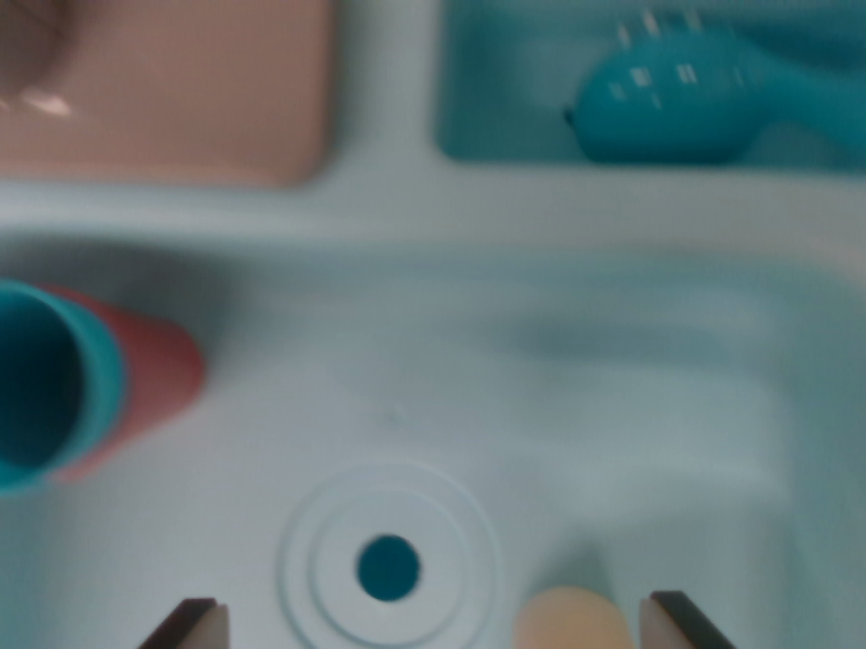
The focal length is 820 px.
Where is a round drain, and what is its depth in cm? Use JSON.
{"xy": [393, 557], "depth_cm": 22.9}
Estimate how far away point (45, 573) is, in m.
0.23
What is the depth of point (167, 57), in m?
0.15
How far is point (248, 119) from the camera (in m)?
0.15
